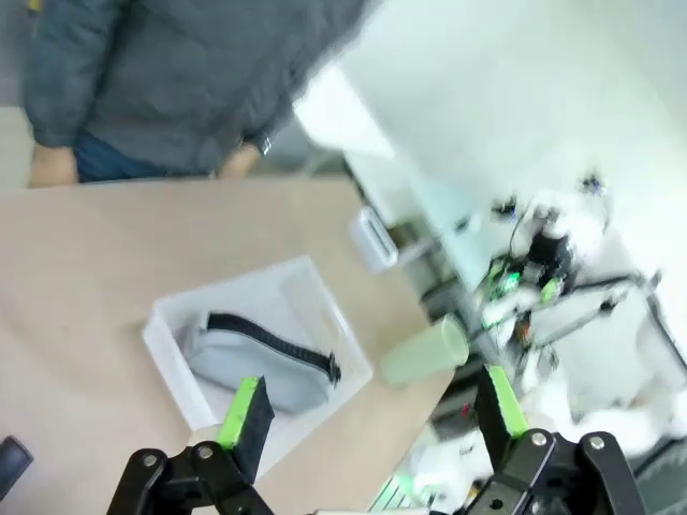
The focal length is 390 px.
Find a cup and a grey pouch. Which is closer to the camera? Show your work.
Cup: pixel (437, 349), depth ~ 64.8 cm
Grey pouch: pixel (228, 349), depth ~ 43.6 cm
Comparison: 43.6 < 64.8
Closer to the camera: grey pouch
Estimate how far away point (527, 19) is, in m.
2.775
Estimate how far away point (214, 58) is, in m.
0.436
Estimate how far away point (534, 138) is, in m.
2.965
